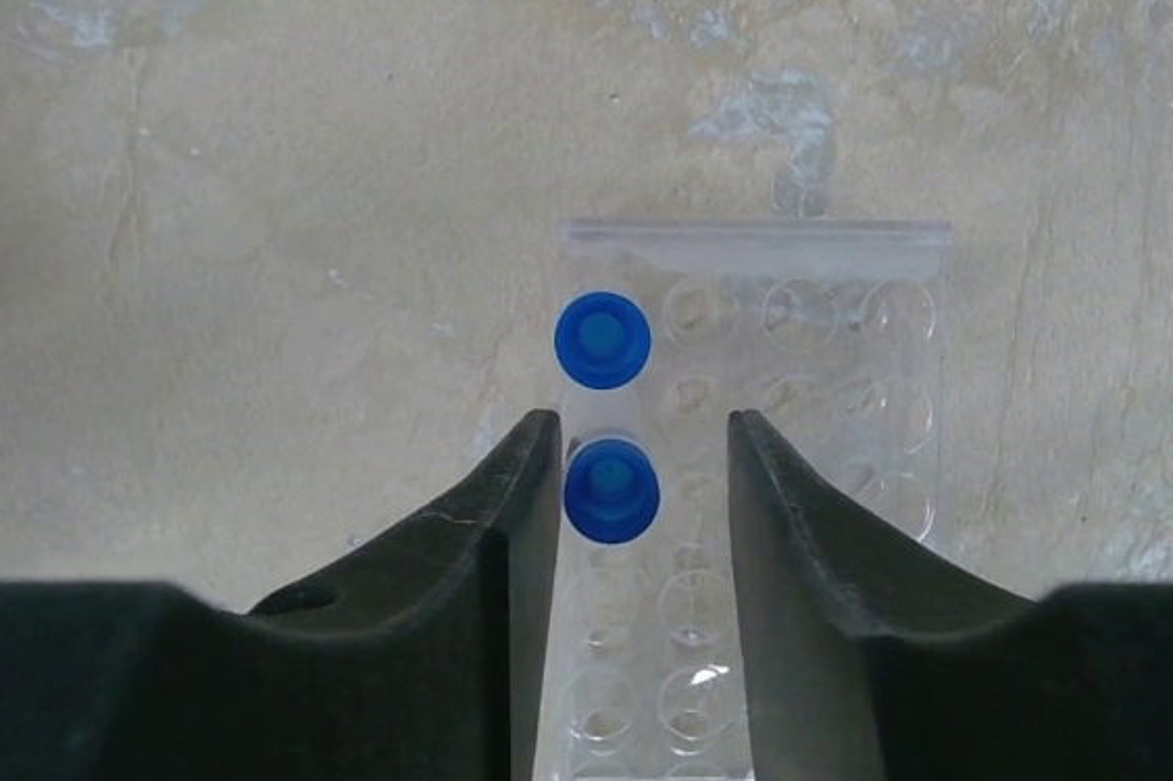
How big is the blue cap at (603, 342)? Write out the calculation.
Real span ≈ 1.3 cm
Edges: (603, 292), (603, 388)
Span in pixels = 388 − 292 = 96 px
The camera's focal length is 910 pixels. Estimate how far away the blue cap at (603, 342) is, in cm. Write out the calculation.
Depth = focal length × real span ÷ span in pixels = 910 × 1.3 ÷ 96 = 12.3 cm
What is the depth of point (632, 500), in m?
0.140
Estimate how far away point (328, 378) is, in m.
0.204
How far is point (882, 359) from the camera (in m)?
0.207
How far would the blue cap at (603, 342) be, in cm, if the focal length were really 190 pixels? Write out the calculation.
Depth = focal length × real span ÷ span in pixels = 190 × 1.3 ÷ 96 = 2.6 cm
